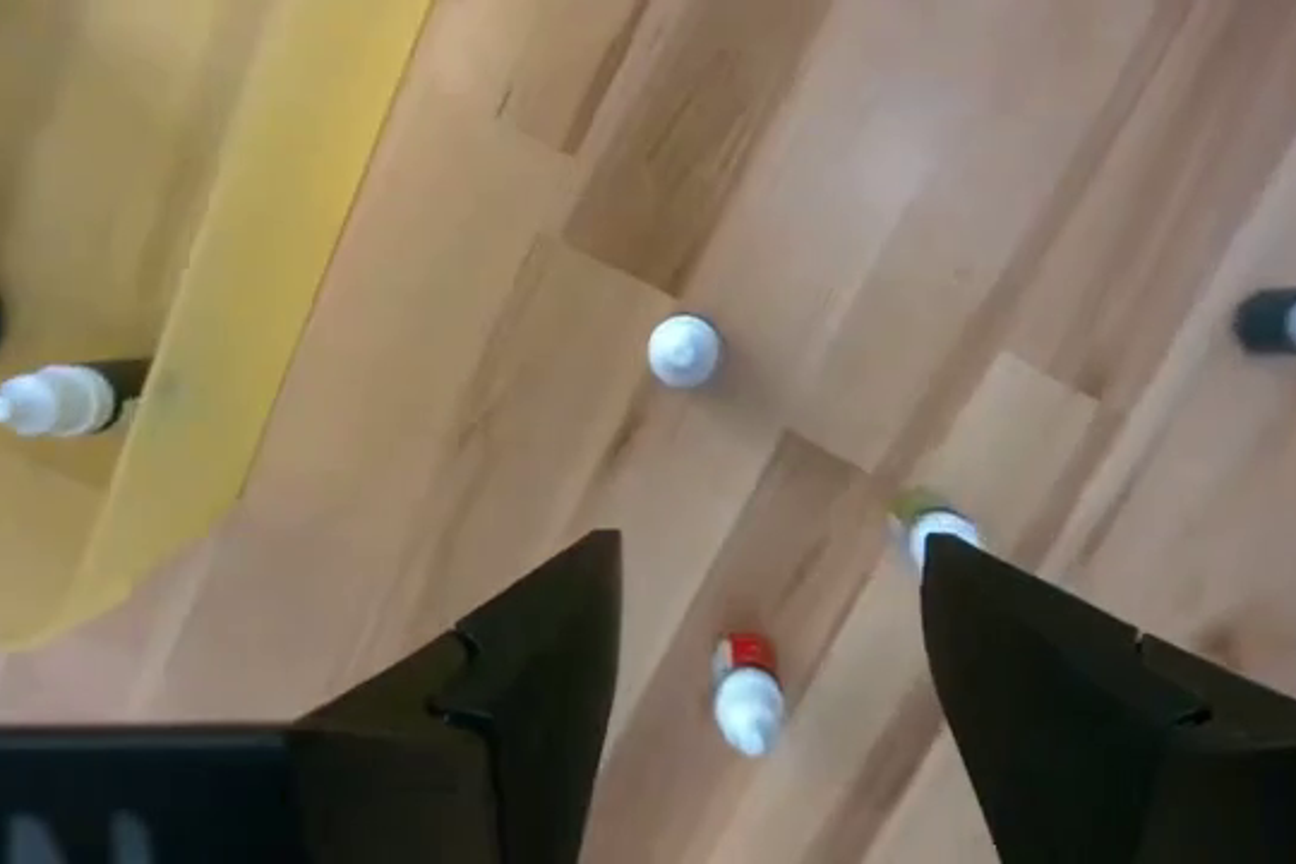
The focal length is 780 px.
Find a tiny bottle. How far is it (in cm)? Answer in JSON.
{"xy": [61, 399], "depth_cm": 18.5}
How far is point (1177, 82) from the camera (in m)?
0.213
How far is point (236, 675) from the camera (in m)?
0.237
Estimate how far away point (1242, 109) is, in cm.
21.4
